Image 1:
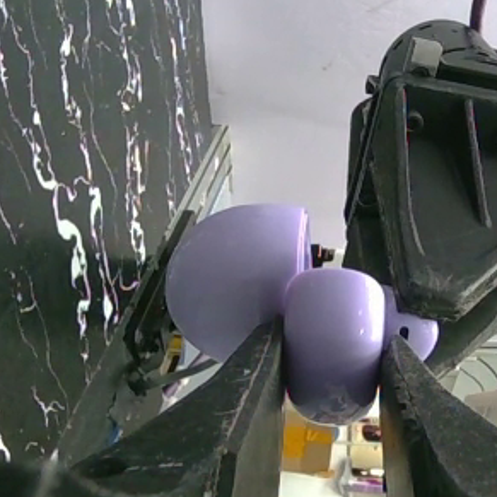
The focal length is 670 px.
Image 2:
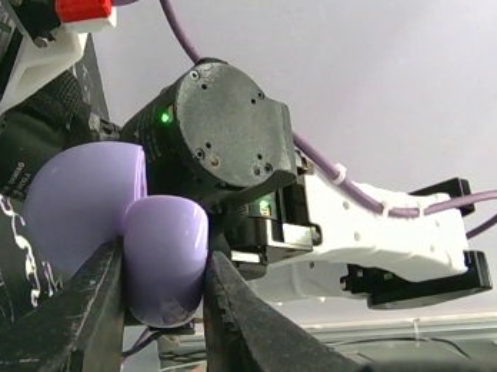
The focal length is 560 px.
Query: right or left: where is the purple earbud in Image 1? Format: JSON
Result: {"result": "right"}
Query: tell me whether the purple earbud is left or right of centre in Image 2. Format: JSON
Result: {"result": "left"}
